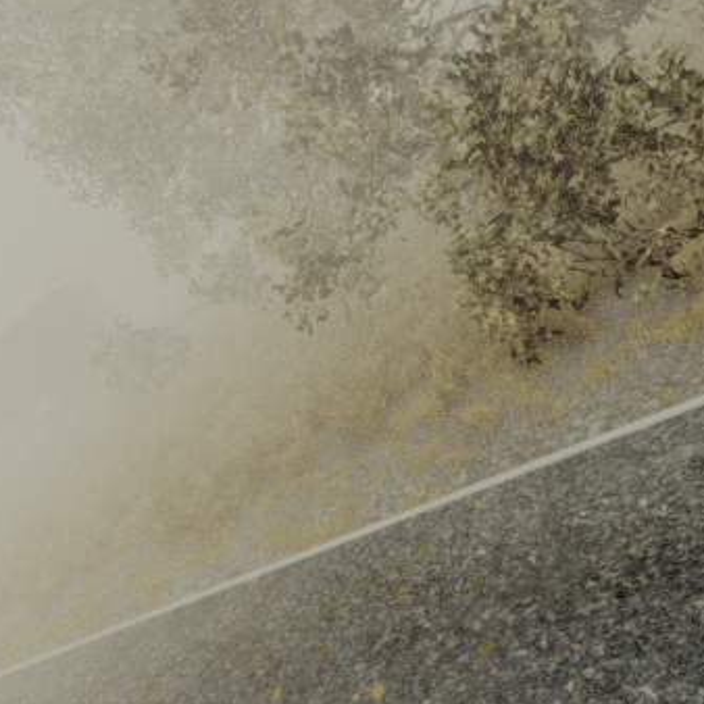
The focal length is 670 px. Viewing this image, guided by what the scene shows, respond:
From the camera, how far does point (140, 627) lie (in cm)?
862

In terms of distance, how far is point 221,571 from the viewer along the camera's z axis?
884 cm

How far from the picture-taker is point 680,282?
7.17 metres

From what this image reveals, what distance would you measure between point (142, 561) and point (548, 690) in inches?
346

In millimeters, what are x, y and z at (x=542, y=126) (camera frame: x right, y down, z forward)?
(1873, -2181, 6770)

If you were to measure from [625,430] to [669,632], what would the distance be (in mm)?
2261

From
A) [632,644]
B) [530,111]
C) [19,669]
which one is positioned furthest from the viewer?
[19,669]

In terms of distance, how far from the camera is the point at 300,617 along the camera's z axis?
6.40 metres

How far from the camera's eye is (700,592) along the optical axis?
3.91 meters

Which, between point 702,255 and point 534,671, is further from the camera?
point 702,255

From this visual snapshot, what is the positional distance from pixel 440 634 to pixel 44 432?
34.5 metres

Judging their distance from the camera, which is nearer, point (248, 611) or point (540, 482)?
point (540, 482)

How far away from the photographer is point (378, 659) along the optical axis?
5176 millimetres

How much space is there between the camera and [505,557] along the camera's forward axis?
5297mm

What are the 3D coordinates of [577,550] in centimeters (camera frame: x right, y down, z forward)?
(169, 150, 485)

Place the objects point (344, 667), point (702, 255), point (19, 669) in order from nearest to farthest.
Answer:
point (344, 667) < point (702, 255) < point (19, 669)

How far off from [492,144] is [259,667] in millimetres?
5698

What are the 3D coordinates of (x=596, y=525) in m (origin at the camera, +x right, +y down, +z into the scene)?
(1.86, 1.34, 4.96)

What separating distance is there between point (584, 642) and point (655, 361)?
345 cm

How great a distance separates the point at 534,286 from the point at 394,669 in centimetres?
455

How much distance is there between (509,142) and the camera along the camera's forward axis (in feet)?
20.9

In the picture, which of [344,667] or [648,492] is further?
[344,667]
